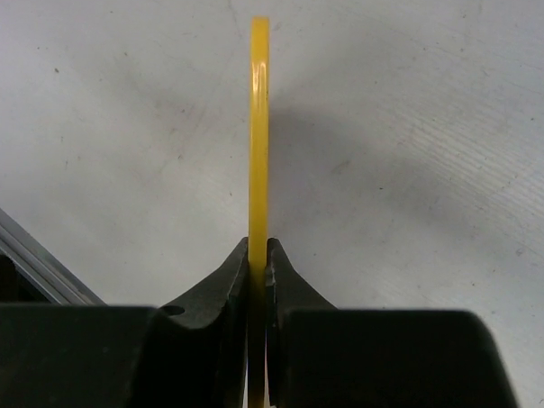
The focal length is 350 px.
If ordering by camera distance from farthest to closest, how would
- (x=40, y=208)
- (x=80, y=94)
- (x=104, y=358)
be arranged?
(x=40, y=208) > (x=80, y=94) > (x=104, y=358)

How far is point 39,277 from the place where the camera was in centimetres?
45.7

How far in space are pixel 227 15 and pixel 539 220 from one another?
299 mm

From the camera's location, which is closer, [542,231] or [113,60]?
[542,231]

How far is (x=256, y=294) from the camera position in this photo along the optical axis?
0.356ft

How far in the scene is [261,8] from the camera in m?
0.30

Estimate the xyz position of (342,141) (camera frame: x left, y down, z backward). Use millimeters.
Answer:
(-58, -51, -288)

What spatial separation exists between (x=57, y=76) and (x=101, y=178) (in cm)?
13.3

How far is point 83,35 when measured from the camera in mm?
387

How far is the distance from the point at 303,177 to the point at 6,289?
0.42m

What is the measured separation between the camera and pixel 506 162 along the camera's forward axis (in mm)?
244

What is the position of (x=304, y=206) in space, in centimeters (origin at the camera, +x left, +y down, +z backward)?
(-2.8, 0.2, -30.6)

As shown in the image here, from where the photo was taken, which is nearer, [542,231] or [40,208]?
[542,231]

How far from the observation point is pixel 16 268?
462 millimetres

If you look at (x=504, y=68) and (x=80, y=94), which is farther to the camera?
(x=80, y=94)

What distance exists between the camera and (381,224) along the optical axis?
0.924 ft

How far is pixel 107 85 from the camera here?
38.1 cm

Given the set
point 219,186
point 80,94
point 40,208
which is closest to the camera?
point 219,186

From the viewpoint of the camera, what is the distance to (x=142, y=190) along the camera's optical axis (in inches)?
14.78

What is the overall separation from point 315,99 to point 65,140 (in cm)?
30.5

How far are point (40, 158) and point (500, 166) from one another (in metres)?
0.49

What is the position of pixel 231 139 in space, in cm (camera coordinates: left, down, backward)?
(3.7, -6.0, -32.8)

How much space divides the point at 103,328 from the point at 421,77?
281 mm
